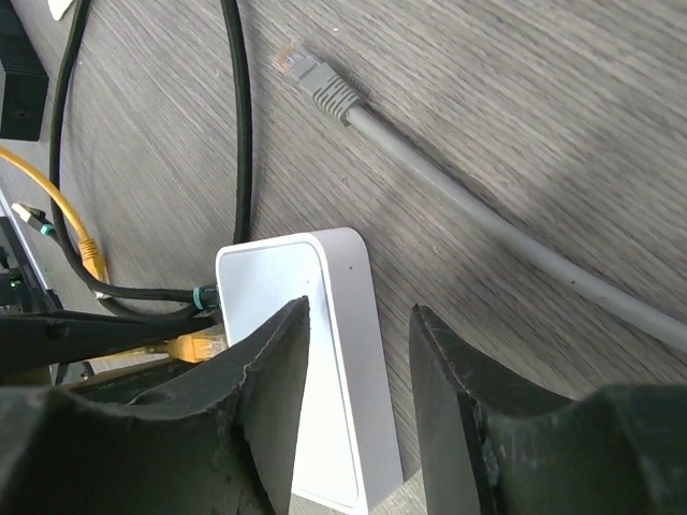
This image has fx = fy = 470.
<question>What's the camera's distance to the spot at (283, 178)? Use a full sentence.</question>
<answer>Seen from the camera, the spot at (283, 178) lies at a depth of 200 mm.</answer>
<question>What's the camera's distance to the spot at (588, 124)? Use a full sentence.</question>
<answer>Seen from the camera, the spot at (588, 124) lies at a depth of 116 mm.</answer>
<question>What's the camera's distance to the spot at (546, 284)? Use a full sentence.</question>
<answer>Seen from the camera, the spot at (546, 284) lies at a depth of 129 mm.</answer>
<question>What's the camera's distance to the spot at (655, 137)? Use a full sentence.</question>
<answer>Seen from the camera, the spot at (655, 137) lies at a depth of 106 mm.</answer>
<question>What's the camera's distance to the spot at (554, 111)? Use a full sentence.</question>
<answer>Seen from the camera, the spot at (554, 111) lies at a depth of 121 mm.</answer>
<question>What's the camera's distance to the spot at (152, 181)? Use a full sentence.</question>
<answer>Seen from the camera, the spot at (152, 181) lies at a depth of 280 mm.</answer>
